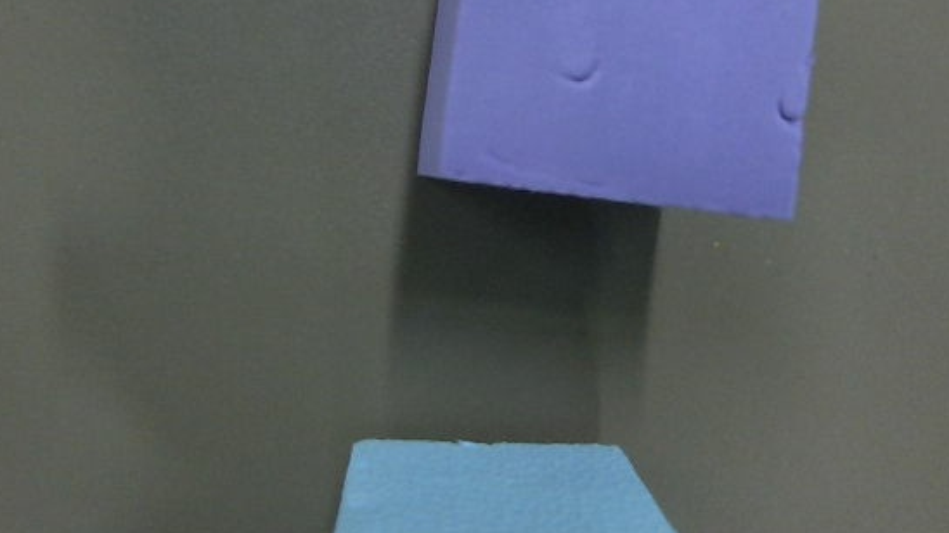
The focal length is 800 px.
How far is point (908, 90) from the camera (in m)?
0.20
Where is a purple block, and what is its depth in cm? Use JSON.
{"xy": [626, 25], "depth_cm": 13.1}
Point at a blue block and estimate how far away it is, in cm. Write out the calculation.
Location: (444, 518)
Opposite edges: (338, 517), (662, 517)
Size in pixels = 662 - 338 = 324 px
Actual size: about 5.7 cm
Distance from the camera = focal length * actual size / size in pixels = 800 * 5.7 / 324 = 14.1 cm
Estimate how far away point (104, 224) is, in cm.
18.2
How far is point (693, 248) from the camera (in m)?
0.20
